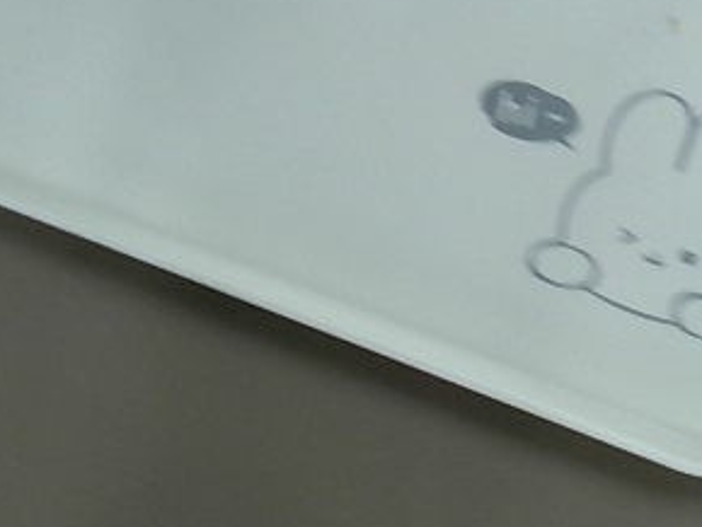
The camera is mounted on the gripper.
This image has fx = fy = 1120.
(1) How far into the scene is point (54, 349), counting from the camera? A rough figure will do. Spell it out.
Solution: Thirty-three centimetres
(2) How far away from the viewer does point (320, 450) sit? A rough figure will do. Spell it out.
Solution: Thirty-one centimetres
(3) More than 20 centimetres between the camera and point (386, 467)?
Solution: Yes
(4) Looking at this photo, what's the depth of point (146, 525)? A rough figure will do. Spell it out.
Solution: Thirty-one centimetres
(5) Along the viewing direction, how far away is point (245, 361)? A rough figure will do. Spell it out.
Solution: Thirty-two centimetres
